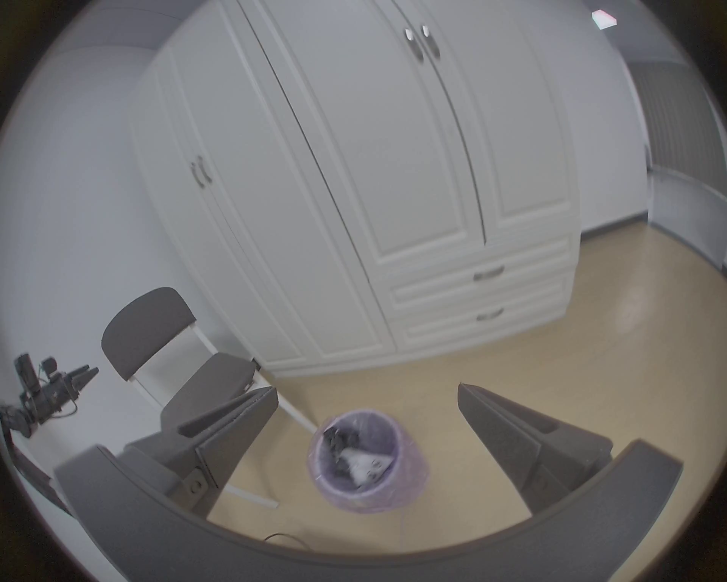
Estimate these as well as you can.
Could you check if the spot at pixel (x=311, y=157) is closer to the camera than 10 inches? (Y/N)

N.

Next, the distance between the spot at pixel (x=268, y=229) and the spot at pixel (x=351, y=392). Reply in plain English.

Estimated: 30 inches.

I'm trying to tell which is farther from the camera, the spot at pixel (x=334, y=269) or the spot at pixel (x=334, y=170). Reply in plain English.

The spot at pixel (x=334, y=269), I'd say.

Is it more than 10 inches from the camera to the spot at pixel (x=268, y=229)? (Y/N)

Y.

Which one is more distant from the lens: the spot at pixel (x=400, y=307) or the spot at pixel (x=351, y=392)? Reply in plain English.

My answer is the spot at pixel (x=351, y=392).

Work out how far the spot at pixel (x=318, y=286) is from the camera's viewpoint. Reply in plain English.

Close to 28 inches.

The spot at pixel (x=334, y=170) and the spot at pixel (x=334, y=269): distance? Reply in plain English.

Close to 12 inches.

